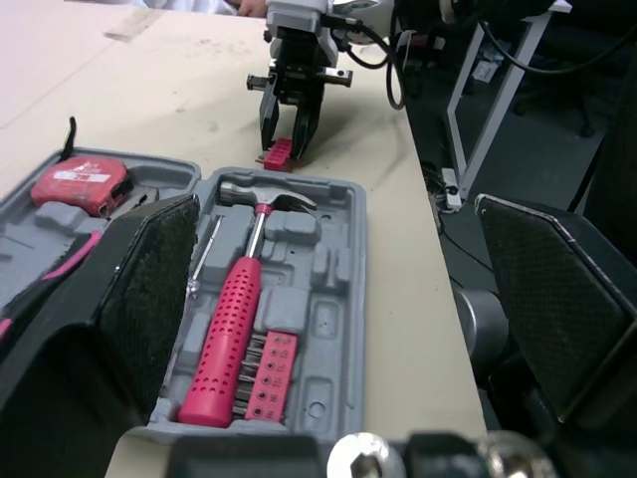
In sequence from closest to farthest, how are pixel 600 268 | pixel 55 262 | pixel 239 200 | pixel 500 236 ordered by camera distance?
pixel 600 268 → pixel 500 236 → pixel 55 262 → pixel 239 200

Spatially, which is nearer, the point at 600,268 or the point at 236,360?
the point at 600,268

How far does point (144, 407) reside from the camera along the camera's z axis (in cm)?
6.8

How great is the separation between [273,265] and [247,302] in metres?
0.042

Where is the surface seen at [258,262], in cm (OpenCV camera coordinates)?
(-3.8, 1.4, 24.4)

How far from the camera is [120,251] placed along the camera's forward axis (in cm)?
6.4

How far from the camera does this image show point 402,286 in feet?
0.843

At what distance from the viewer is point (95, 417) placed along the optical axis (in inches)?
2.36

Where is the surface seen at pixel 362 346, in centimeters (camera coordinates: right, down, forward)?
(2.4, 5.7, 20.7)

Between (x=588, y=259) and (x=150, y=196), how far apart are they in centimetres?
27.4

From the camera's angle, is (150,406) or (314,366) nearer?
(150,406)

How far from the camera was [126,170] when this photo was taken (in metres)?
0.295

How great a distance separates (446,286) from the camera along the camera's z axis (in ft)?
0.851

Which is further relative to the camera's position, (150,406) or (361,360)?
(361,360)

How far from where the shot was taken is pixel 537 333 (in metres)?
0.074

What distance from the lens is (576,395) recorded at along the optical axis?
6.4 centimetres

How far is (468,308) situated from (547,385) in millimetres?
304

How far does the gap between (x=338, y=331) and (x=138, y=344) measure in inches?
6.42

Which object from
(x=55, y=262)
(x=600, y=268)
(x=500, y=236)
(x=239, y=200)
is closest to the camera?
(x=600, y=268)

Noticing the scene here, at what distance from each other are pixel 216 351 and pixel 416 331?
0.116 meters

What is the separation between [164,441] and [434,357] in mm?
144

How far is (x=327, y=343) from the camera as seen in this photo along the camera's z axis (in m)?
0.212

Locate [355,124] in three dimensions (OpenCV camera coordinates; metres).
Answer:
(0.042, -0.128, 0.430)
